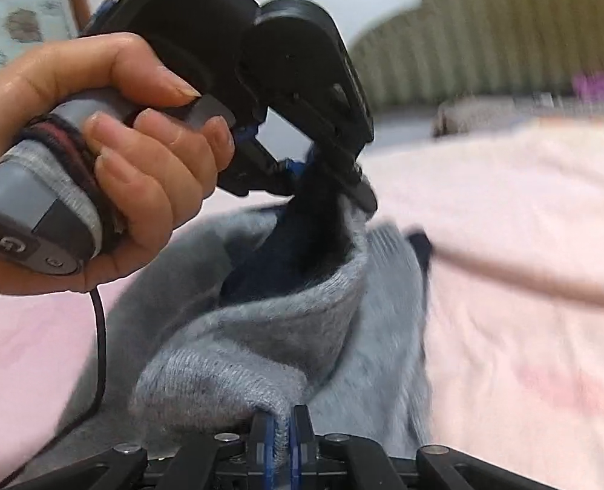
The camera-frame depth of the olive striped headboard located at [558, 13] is 46.5 in.
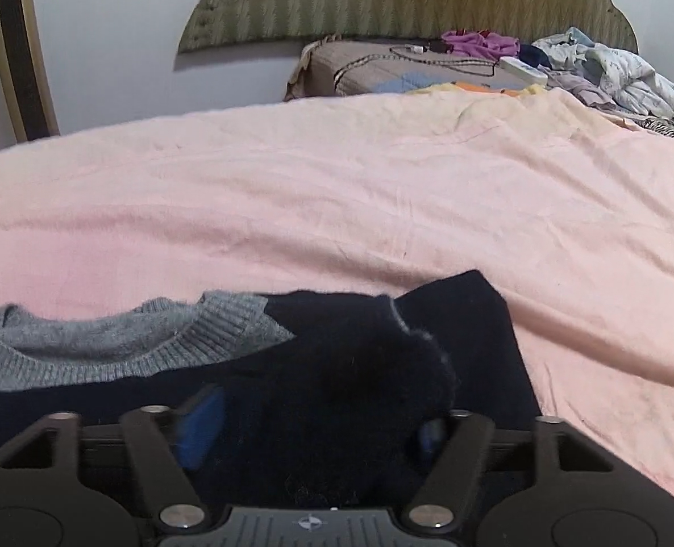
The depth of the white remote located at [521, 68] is 38.3 in.
